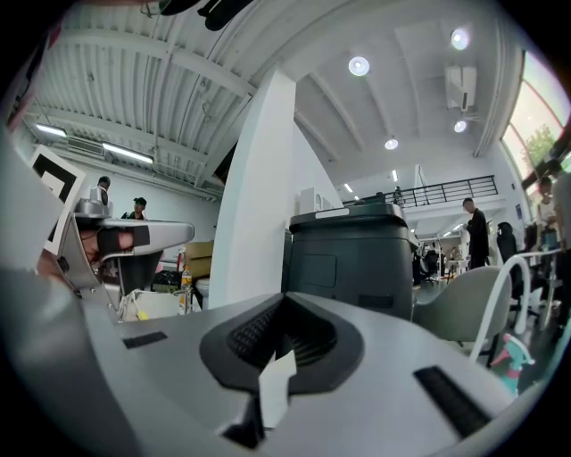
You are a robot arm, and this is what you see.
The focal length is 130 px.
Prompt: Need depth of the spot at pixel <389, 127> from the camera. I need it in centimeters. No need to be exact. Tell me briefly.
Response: 363 cm.

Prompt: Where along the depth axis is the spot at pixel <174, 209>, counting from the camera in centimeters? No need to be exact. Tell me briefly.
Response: About 293 cm.

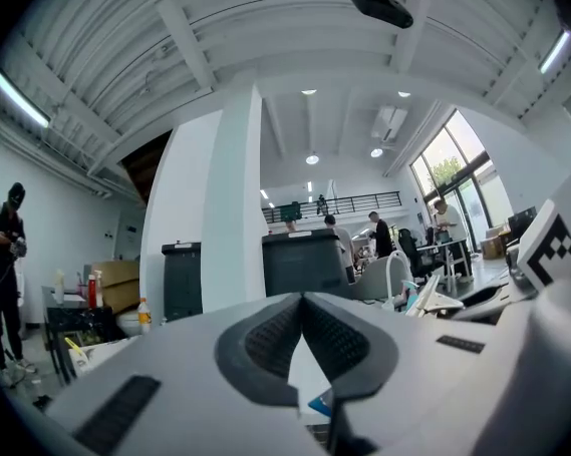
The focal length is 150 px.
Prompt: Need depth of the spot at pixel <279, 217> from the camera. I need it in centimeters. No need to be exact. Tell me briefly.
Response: 658 cm.

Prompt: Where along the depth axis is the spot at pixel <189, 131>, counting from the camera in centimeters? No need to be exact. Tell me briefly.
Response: About 134 cm.

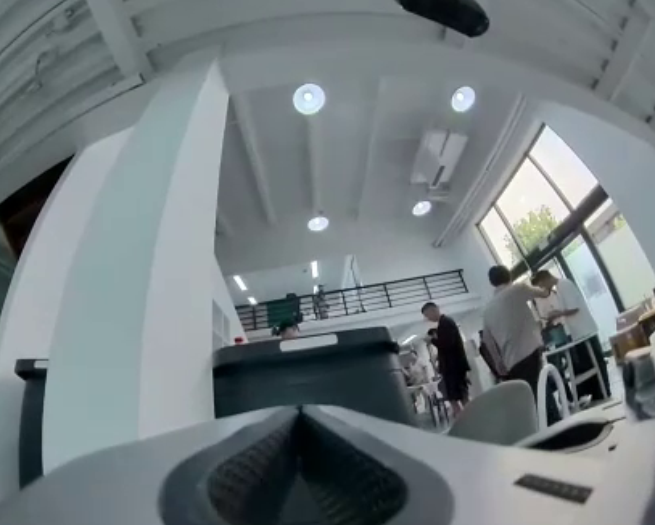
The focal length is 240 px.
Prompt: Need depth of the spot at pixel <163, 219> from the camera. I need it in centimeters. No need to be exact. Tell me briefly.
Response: 36 cm.

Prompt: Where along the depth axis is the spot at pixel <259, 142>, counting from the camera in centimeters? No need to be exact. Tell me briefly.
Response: About 489 cm.

